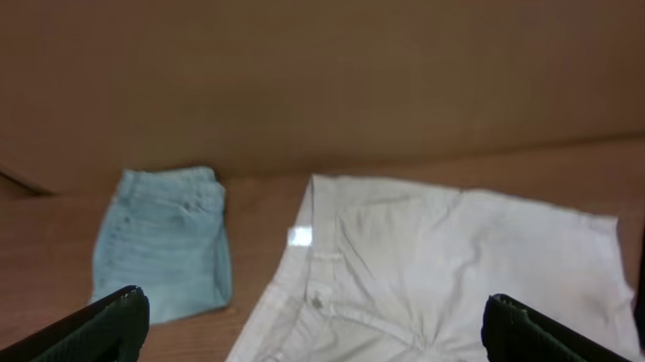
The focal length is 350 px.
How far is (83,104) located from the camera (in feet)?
1.592

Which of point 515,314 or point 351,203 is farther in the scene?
point 351,203

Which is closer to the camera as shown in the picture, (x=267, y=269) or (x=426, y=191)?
(x=267, y=269)

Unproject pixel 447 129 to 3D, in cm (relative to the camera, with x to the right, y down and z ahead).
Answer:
(22.1, -9.1, 62.3)

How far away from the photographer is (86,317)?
72 mm

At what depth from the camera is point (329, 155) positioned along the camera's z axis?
0.656 m

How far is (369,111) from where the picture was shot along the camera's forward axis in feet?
1.830

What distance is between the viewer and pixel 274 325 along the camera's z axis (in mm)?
549

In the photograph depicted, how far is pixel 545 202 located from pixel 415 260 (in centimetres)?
27.3

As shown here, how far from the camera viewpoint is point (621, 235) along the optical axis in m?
0.603

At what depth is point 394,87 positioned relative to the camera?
517 millimetres

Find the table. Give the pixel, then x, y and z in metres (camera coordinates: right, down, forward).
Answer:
(263, 230), at (-0.107, 0.090, 0.639)

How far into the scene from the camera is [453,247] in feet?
1.987

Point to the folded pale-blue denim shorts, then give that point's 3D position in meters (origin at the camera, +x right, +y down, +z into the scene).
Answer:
[166,240], at (-0.270, 0.103, 0.606)

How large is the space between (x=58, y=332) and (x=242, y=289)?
1.785ft

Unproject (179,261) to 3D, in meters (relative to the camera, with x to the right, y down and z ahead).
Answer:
(-0.240, 0.136, 0.587)

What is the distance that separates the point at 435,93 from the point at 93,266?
2.037 feet

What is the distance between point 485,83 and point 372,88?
0.173 meters

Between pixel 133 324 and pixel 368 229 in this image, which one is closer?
pixel 133 324
